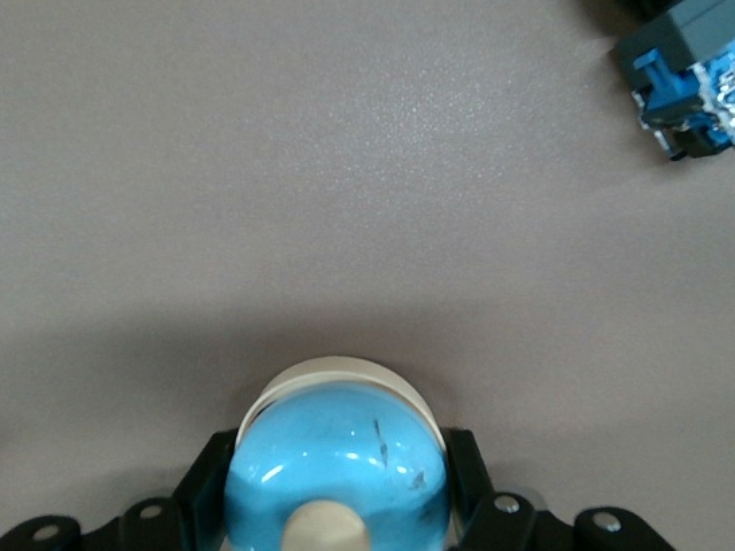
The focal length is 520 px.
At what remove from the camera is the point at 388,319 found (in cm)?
15.3

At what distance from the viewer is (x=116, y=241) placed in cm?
15.0

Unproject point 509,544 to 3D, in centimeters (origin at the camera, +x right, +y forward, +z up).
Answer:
(2.7, 9.9, -5.1)

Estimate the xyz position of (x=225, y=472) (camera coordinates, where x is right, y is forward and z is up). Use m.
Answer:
(-0.038, 0.140, -0.053)

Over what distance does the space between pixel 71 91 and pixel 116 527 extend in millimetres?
116

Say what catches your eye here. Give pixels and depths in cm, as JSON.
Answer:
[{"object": "blue-and-grey switch block", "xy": [715, 69], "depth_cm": 12.1}]

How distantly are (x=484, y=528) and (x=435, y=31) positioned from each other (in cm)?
12.9

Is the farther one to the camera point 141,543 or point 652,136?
point 652,136

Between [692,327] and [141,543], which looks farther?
[692,327]

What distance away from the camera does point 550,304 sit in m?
0.153

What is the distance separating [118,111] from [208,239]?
0.145 feet

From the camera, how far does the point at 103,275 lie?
15.0cm

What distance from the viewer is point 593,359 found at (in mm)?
154

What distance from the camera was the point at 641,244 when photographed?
152mm

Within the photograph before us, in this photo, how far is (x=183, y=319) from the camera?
0.498 feet

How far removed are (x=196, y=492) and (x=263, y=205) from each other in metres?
0.077

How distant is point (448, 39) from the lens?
0.483 ft
